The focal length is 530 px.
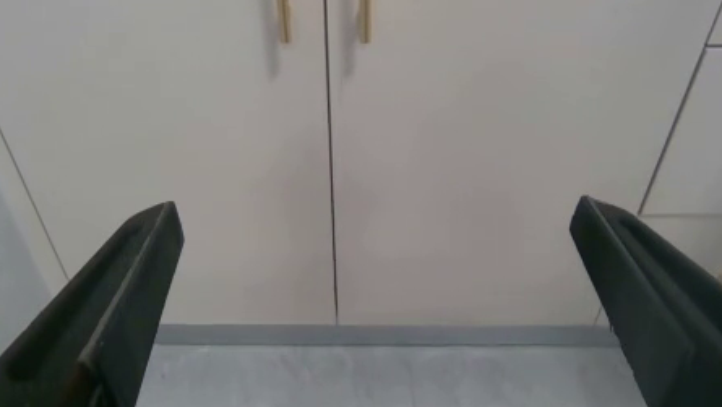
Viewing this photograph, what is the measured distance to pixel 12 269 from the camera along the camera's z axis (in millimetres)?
689

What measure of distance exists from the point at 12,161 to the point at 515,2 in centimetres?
62.8

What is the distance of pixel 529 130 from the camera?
65.7cm

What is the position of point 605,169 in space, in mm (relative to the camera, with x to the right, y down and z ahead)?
(315, -43, 693)

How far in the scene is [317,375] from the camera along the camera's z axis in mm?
891

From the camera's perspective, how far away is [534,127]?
0.65 metres

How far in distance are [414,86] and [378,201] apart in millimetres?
166

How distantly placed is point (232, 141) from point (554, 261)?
1.616 ft

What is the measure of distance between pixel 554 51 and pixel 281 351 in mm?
647

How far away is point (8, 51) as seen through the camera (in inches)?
22.50

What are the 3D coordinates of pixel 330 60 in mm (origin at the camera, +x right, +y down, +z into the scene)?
(-35, -158, 597)

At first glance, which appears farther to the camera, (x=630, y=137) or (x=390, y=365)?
(x=390, y=365)

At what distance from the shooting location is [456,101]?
0.63 m

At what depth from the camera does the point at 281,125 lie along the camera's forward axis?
2.103 feet

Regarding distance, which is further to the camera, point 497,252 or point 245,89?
point 497,252

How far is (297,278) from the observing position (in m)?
0.79

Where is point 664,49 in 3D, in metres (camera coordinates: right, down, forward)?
(0.335, -0.170, 0.603)

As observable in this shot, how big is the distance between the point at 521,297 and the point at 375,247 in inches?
10.11

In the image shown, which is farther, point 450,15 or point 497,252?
point 497,252

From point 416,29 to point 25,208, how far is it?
0.56 m

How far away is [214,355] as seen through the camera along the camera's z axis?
914 millimetres
